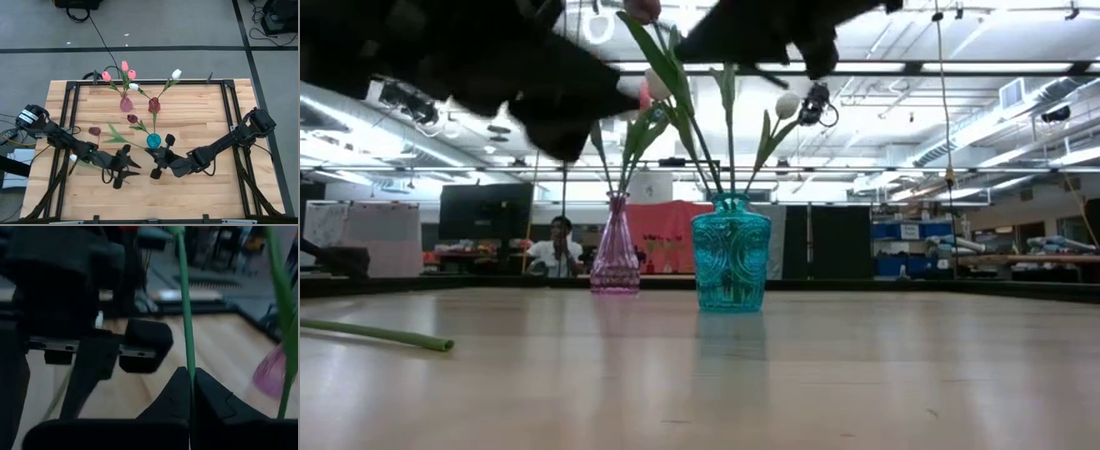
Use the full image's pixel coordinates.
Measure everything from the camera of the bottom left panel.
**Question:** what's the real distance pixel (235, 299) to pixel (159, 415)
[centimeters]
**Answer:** Around 331.9 cm.

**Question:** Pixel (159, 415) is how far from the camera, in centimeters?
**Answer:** Around 5.9 cm.

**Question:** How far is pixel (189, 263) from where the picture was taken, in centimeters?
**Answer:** Around 423.7 cm.

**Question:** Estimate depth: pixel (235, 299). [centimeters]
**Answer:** Around 304.8 cm.

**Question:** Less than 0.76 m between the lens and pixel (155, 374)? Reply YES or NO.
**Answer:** YES.

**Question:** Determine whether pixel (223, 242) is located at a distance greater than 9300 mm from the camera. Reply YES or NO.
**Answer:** NO.

